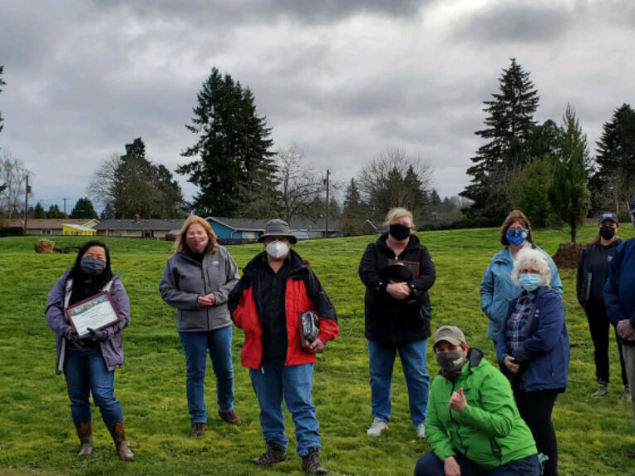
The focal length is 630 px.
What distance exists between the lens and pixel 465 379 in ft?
13.4

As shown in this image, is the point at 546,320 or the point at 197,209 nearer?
the point at 546,320

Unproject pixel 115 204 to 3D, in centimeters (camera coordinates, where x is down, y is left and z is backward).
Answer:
(-408, 2484, -7529)

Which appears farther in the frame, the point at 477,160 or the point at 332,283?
the point at 477,160

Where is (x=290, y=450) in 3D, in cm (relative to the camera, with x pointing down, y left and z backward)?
(187, 24, -553)

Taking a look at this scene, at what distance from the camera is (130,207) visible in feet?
247

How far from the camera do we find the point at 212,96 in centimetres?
5938

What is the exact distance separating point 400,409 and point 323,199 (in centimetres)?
4898

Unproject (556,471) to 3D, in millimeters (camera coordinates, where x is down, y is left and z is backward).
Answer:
(1669, -1696, -4659)

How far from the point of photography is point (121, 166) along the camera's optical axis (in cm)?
7268

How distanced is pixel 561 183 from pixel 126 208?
64528 millimetres

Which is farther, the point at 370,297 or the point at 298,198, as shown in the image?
the point at 298,198

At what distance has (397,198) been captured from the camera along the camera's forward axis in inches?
2242

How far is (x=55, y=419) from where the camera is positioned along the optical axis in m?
6.46

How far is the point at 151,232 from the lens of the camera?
6981 cm

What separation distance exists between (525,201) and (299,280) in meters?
18.0

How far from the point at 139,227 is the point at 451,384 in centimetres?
6863

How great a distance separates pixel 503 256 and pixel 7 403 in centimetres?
583

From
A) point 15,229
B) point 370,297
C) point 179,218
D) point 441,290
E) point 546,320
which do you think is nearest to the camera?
point 546,320

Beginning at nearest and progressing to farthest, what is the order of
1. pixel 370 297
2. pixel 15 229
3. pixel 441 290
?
pixel 370 297, pixel 441 290, pixel 15 229

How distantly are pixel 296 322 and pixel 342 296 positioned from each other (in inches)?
337

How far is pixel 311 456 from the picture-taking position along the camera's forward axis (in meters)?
4.98

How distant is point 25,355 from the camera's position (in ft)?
32.5
